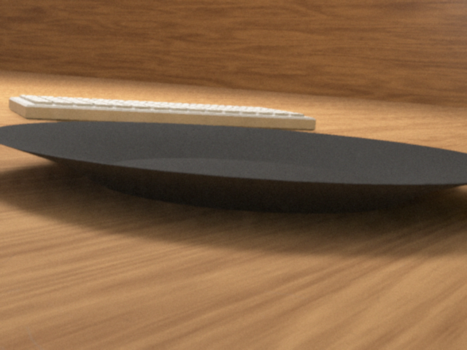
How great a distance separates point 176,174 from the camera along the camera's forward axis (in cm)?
25.2

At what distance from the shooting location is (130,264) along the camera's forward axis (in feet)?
0.67

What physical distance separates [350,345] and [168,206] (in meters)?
0.15

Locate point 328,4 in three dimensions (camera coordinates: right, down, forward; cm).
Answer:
(35.6, -63.7, 280.9)

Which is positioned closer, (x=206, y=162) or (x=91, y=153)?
(x=91, y=153)

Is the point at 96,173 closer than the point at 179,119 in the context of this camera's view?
Yes

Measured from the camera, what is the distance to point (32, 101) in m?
0.71

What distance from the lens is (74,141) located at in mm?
397

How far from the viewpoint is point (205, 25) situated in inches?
122.57

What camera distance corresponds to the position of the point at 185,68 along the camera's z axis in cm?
318.4

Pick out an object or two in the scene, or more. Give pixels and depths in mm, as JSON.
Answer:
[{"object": "keyboard", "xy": [155, 113], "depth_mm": 731}]

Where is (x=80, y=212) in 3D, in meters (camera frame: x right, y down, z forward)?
(-0.055, 0.014, 0.271)

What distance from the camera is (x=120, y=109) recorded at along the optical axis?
0.72 meters

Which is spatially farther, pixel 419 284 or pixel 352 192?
pixel 352 192

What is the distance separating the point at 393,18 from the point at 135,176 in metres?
2.54

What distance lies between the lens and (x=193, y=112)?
2.452 feet

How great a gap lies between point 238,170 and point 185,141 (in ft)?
0.25

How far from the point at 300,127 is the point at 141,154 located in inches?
15.71
